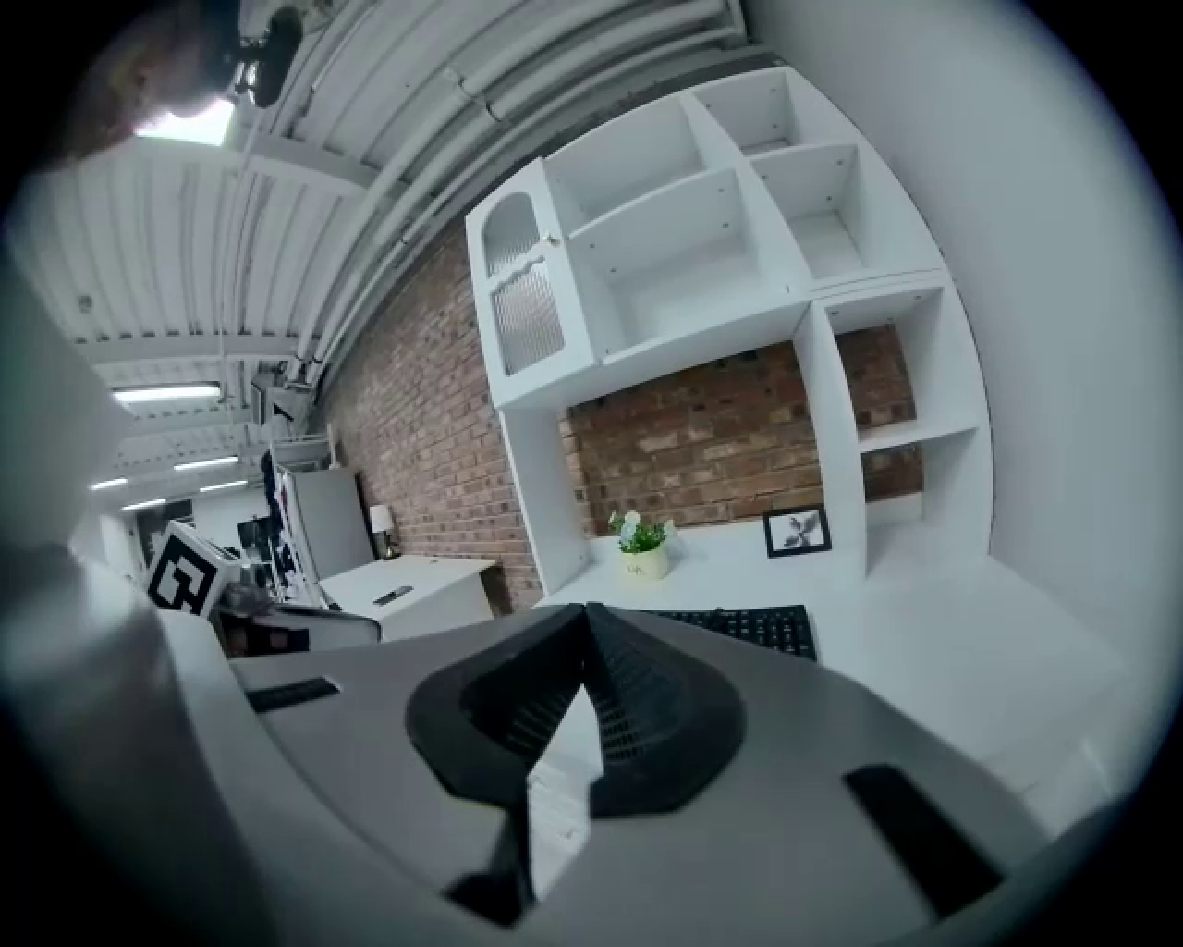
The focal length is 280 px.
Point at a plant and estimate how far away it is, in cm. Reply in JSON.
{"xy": [638, 537], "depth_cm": 65.3}
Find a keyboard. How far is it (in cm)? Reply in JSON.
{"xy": [782, 629], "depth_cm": 32.1}
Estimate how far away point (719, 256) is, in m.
0.573
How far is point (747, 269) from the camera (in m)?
0.549
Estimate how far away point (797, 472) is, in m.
0.641
